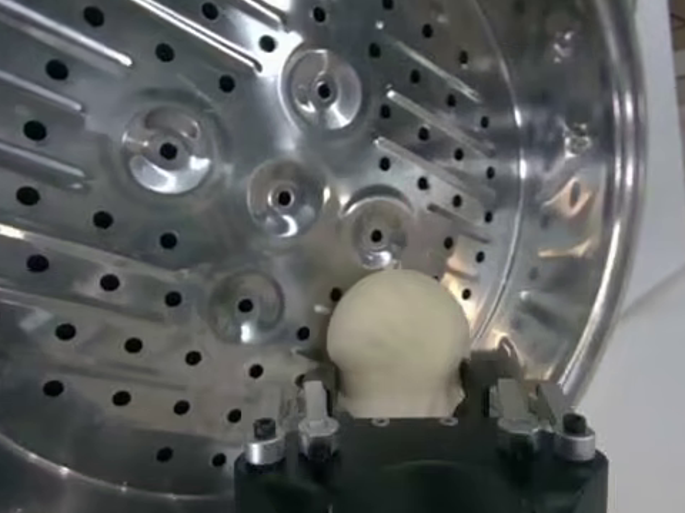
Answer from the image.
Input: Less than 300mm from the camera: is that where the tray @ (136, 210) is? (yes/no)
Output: yes
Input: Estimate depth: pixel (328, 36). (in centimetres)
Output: Roughly 21.4cm.
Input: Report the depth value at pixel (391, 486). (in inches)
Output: The camera is 5.1in from pixel (391, 486).
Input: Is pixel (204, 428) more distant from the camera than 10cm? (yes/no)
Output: yes
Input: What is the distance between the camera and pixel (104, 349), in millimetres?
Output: The depth is 195mm.
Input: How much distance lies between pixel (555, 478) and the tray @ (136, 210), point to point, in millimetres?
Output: Looks like 176mm.
